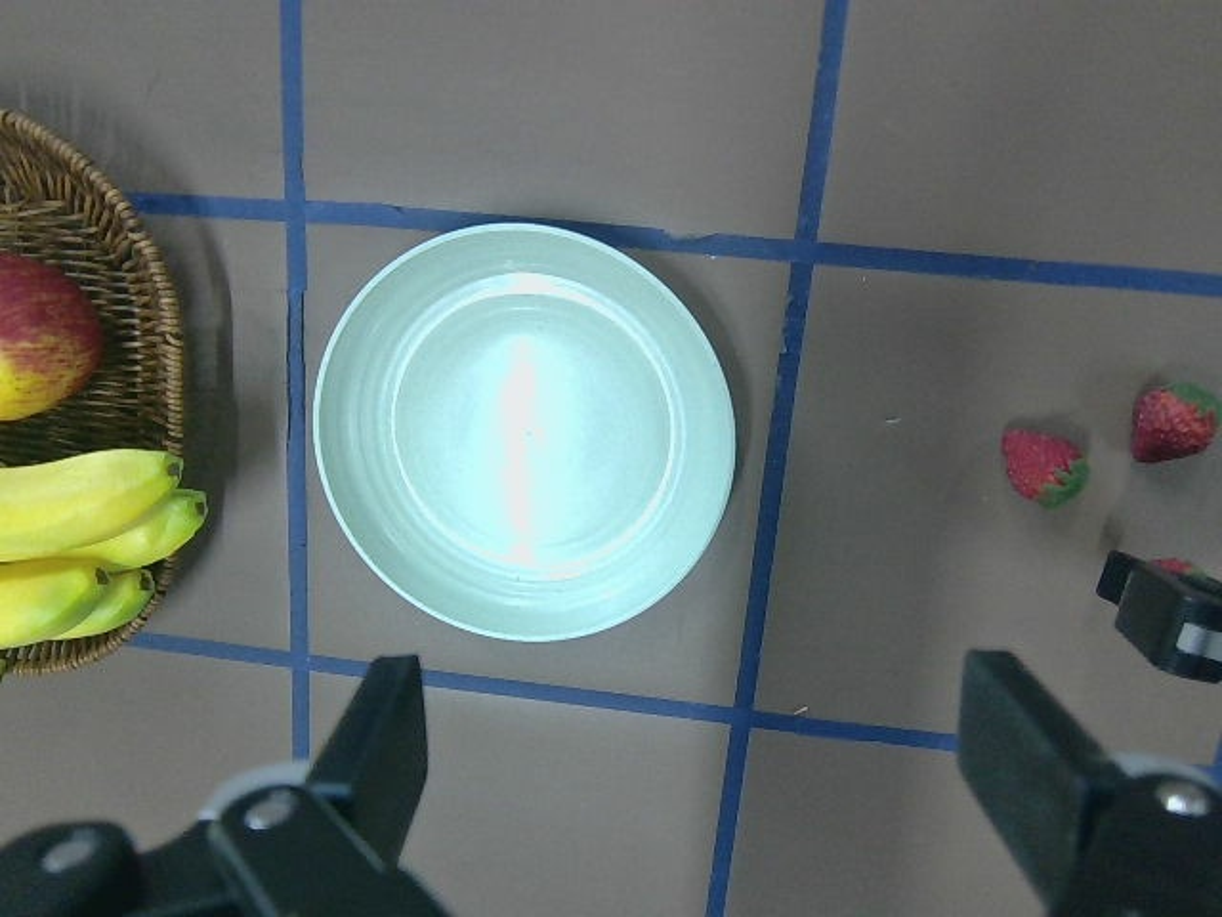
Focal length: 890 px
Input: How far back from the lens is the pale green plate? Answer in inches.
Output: 16.8
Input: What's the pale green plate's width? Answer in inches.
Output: 7.8
